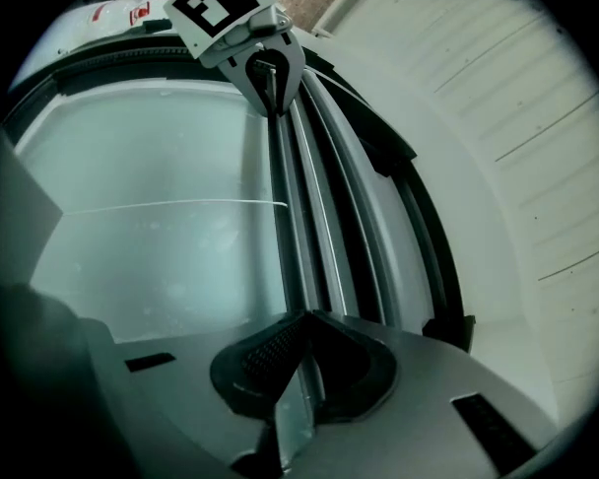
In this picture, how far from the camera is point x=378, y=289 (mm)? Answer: Point x=378, y=289 sits about 126 mm away.
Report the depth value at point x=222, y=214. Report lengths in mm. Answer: Point x=222, y=214 sits about 162 mm away.
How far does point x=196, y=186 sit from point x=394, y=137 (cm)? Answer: Roughly 76.5 cm in a straight line.
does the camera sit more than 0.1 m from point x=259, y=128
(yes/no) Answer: Yes
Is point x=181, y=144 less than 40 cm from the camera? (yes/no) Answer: Yes
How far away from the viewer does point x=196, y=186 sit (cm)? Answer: Around 16.0 cm.
